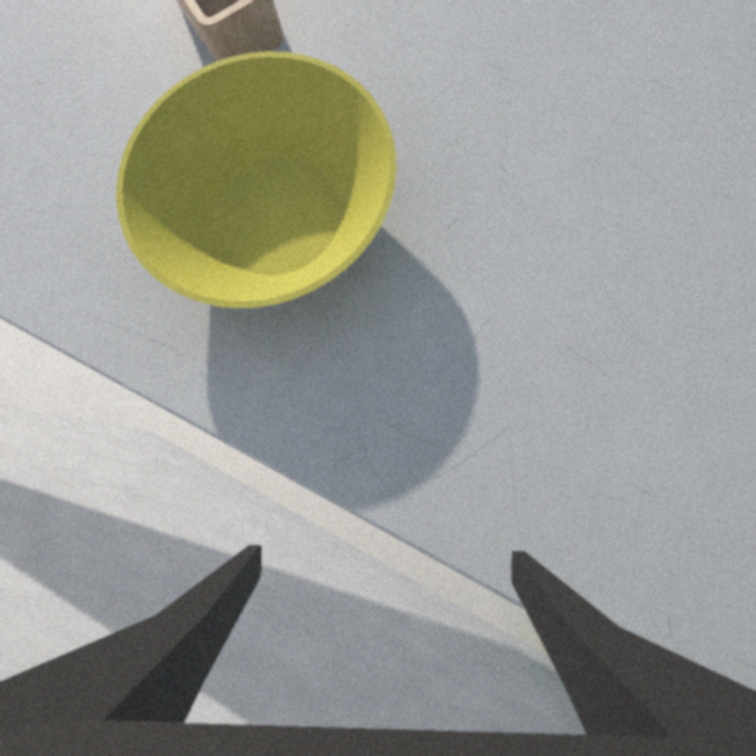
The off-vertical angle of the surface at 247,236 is 90 degrees.
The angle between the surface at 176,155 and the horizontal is 52 degrees.
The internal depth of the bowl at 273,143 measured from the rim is 0.04 m.
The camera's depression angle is 77 degrees.
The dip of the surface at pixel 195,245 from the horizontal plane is 51 degrees.
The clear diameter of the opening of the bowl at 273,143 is 0.12 m.
